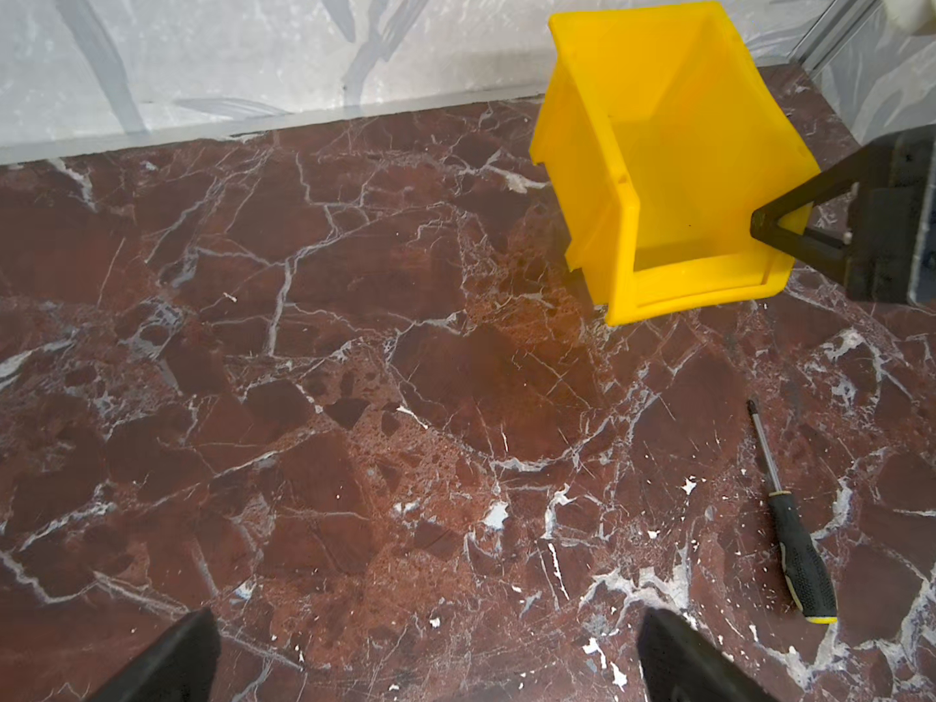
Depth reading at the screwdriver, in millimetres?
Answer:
About 307 mm from the camera.
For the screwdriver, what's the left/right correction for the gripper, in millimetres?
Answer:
Approximately 268 mm right.
